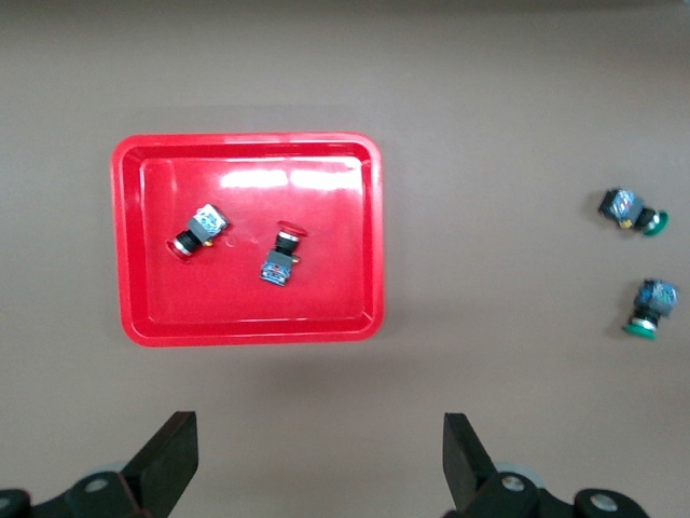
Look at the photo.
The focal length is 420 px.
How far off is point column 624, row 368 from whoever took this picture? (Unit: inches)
Roughly 23.2 inches.

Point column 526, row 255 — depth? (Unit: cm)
Estimated at 57.0 centimeters.

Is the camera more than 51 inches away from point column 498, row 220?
No.

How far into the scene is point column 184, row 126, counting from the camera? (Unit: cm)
It's 53.6 centimeters away.

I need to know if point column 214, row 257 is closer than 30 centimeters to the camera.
No.

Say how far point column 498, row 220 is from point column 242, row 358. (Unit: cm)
It's about 39.4 centimeters.

